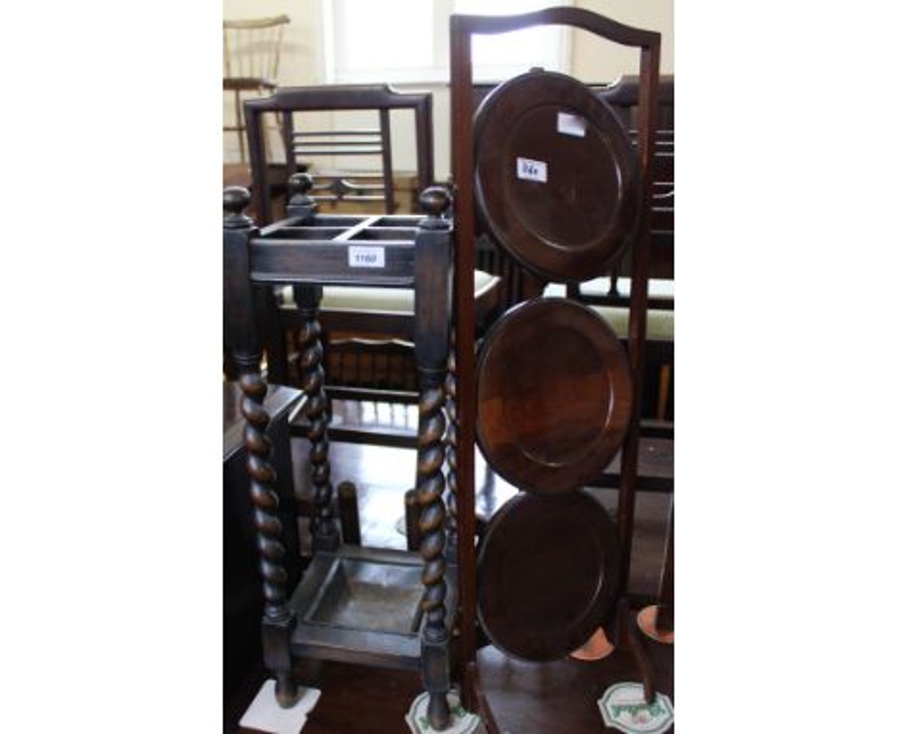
Prompt: the depth at the round wooden tray near (556, 175), in feet? Return JSON.
Response: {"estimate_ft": 4}

Prompt: does the twisted wooden post near (258, 444) exceed 6ft in distance from the camera
Return JSON.
Response: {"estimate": false}

Prompt: The middle round tray near (552, 396): more than 1.9ft from the lens or not? Return JSON.
Response: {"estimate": true}

